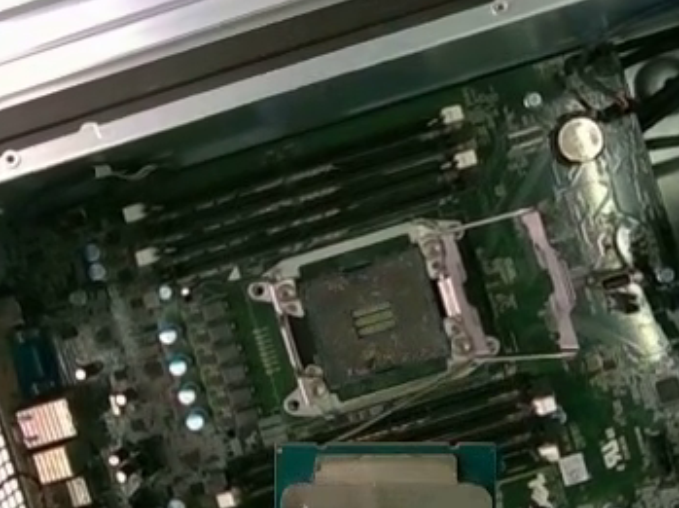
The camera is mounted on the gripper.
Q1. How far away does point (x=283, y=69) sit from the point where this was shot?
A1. 20.5 centimetres

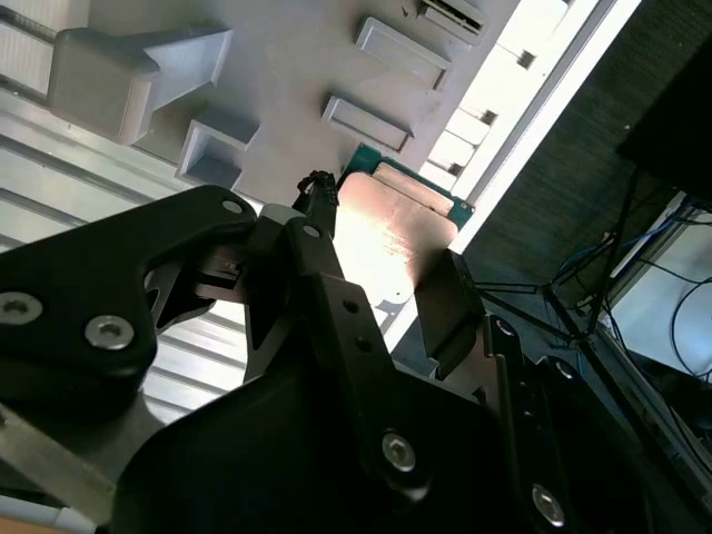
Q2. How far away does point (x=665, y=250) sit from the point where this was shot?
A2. 114.8 centimetres

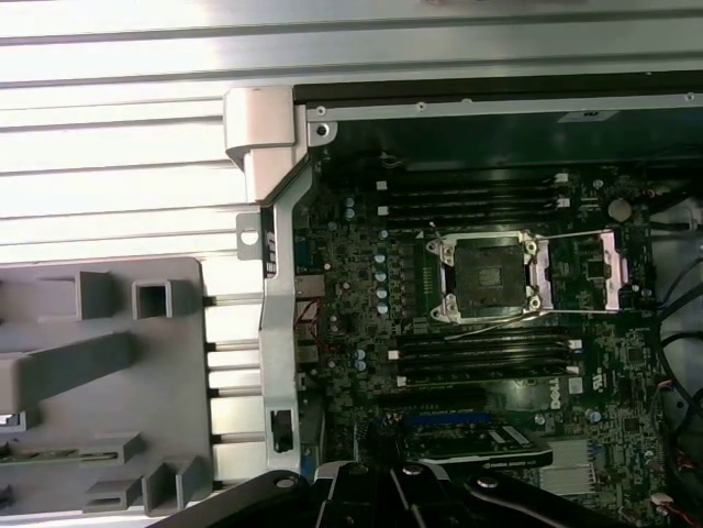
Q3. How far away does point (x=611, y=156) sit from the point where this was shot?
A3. 34.9 centimetres

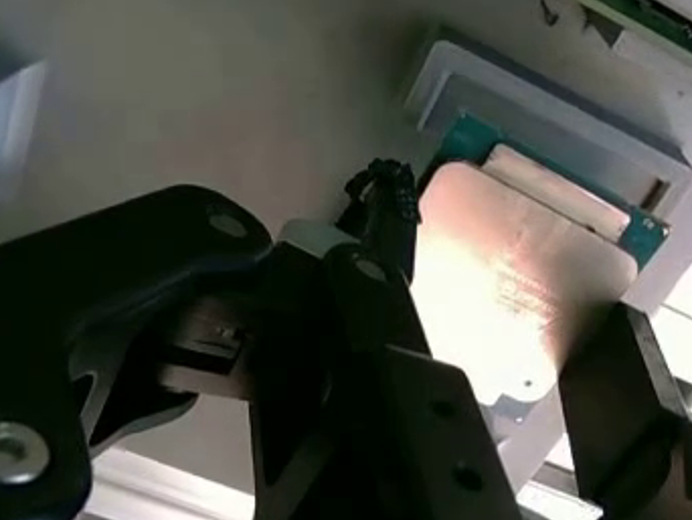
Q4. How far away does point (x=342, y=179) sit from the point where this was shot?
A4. 17.5 centimetres

